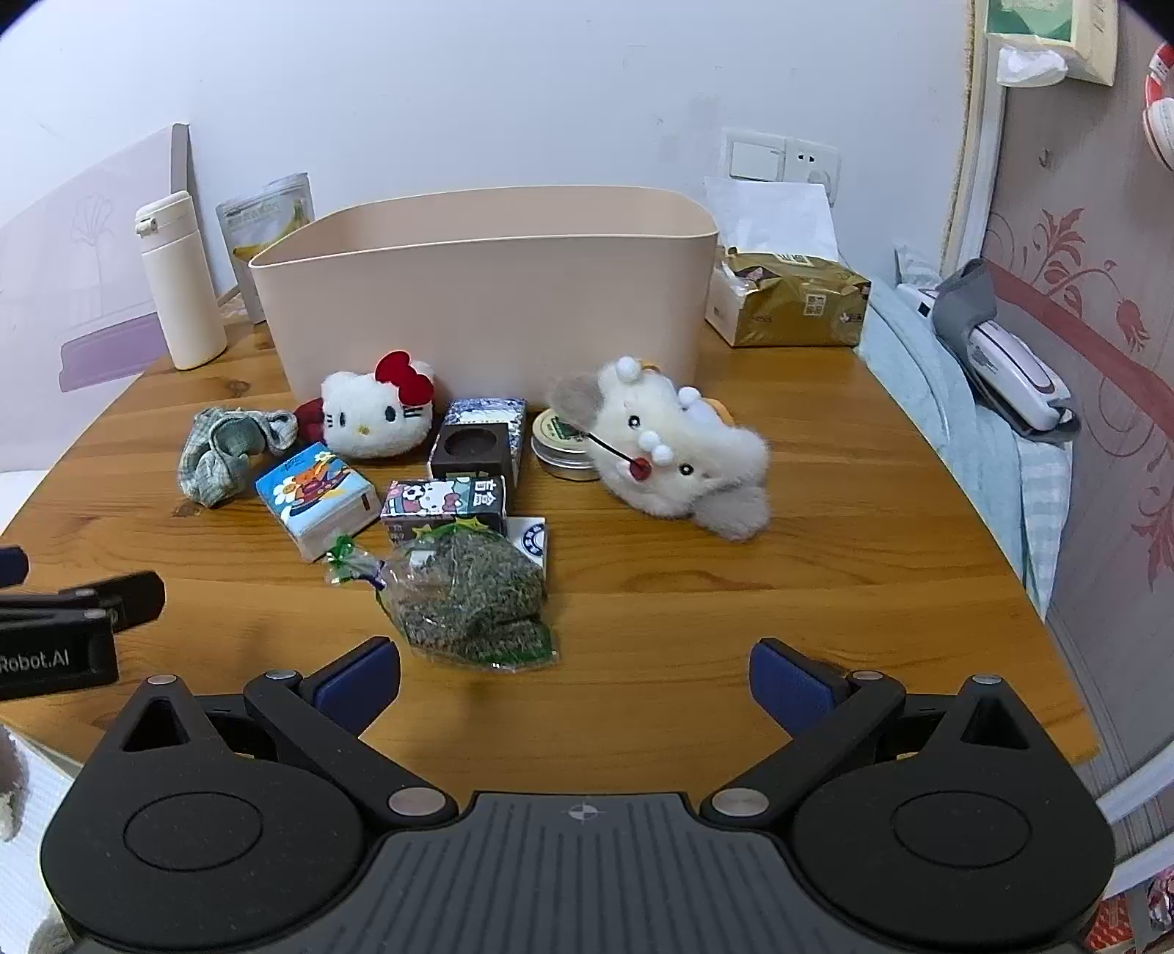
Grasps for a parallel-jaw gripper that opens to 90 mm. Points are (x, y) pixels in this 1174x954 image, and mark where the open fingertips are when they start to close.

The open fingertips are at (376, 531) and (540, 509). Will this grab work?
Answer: Yes

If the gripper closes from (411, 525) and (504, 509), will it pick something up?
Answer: No

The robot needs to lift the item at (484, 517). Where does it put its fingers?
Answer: [[329, 571], [524, 534]]

